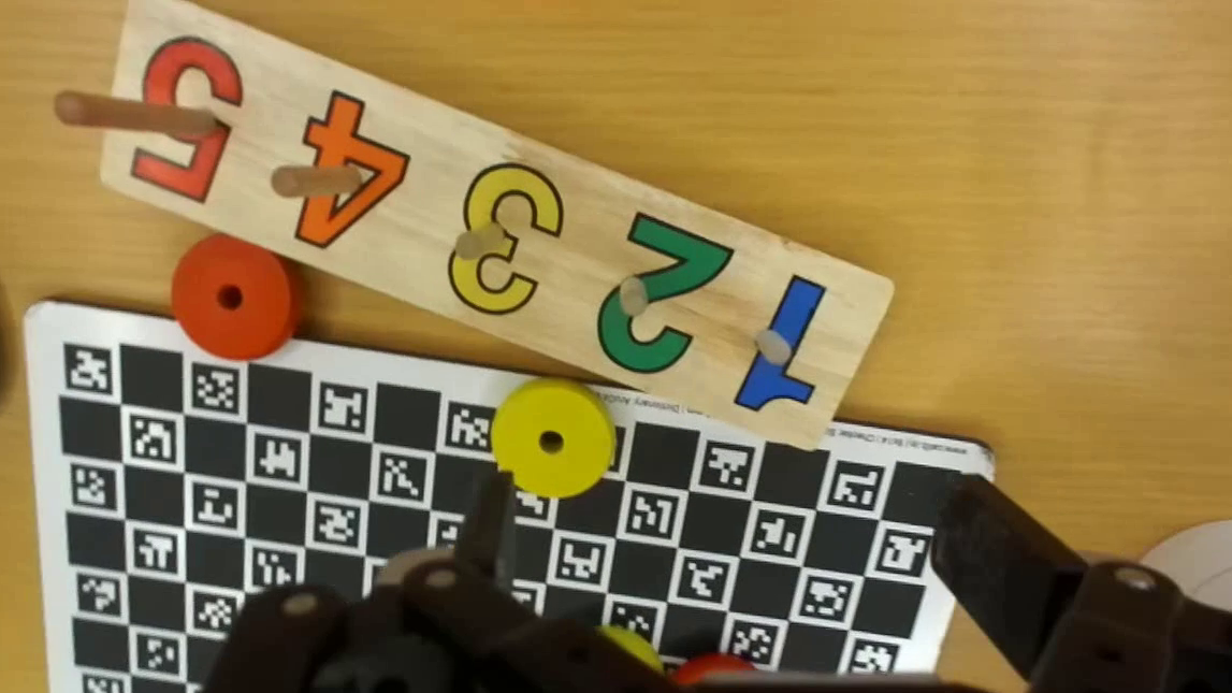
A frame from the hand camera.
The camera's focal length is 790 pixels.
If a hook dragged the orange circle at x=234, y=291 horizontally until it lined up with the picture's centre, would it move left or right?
right
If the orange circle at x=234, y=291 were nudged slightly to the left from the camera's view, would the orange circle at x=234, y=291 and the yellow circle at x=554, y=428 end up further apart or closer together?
further apart
